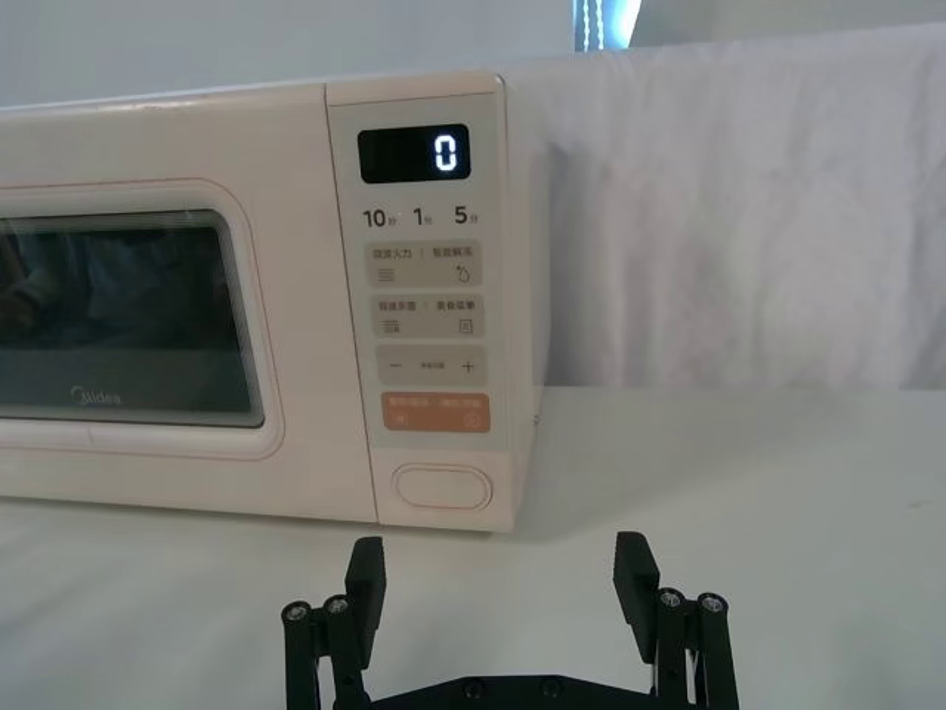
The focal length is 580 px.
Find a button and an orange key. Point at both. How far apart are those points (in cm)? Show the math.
Button: at (439, 485), depth: about 32.4 cm
Orange key: at (439, 413), depth: about 30.8 cm
Difference across the image: about 4.2 cm
Depth difference = 32.4 - 30.8 = 1.6 cm
Total distance = sqrt(difference across the image^2 + depth difference^2) = sqrt(4.2^2 + 1.6^2) = 4.5 cm
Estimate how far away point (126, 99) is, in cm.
28.6
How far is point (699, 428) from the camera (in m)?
0.468
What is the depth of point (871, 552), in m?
0.320
